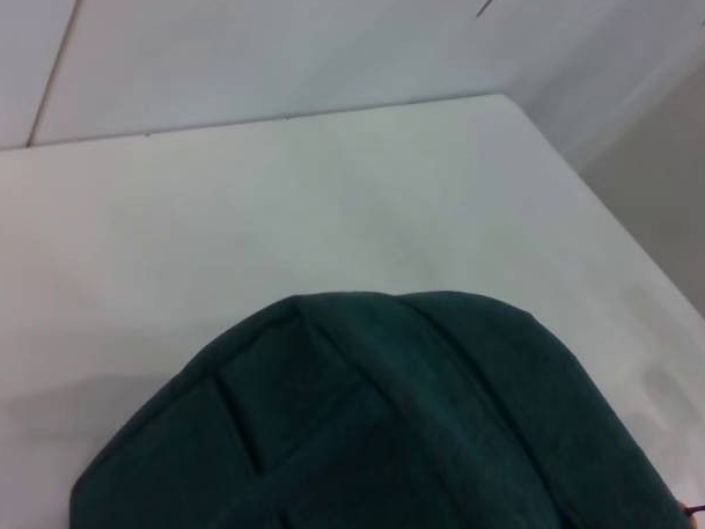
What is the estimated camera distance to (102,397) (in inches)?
13.75

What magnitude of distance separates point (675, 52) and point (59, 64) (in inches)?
43.38

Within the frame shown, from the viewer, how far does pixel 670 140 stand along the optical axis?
1483 mm

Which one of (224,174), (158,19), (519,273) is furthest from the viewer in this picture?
(519,273)

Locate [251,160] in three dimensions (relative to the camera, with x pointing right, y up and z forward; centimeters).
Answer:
(-7.4, 7.7, 51.9)

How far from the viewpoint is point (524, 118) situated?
2.748ft

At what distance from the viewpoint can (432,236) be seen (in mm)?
591

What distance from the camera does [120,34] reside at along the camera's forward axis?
1.258 ft

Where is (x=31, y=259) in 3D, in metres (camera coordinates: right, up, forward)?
(-0.167, 0.002, 0.371)

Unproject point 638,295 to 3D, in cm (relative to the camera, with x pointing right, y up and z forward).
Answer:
(29.4, -3.2, 73.4)

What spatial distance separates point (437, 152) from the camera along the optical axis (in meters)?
0.676

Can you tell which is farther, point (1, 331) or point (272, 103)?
point (272, 103)

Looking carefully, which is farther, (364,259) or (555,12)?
(555,12)

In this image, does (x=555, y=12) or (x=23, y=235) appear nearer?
(x=23, y=235)

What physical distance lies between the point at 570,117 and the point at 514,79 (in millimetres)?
341

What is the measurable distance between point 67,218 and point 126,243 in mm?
34

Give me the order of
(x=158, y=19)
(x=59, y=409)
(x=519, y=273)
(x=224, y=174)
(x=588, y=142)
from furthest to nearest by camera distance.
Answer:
1. (x=588, y=142)
2. (x=519, y=273)
3. (x=224, y=174)
4. (x=158, y=19)
5. (x=59, y=409)

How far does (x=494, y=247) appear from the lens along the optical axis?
0.636 m

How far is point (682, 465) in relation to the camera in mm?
600

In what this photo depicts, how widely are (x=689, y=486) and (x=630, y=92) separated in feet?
2.721

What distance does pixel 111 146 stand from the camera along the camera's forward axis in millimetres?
449

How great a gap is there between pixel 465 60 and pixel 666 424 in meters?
0.384

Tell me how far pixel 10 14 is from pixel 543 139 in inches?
24.85
